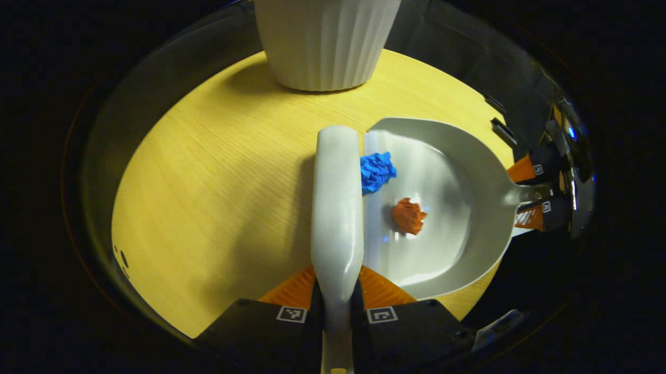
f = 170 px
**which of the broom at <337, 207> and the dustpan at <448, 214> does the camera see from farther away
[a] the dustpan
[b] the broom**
a

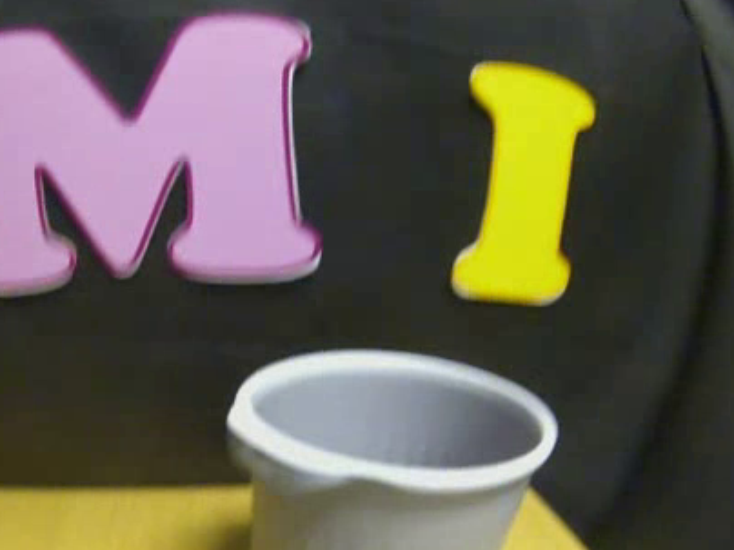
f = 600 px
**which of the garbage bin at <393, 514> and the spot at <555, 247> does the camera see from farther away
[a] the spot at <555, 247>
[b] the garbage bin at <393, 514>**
a

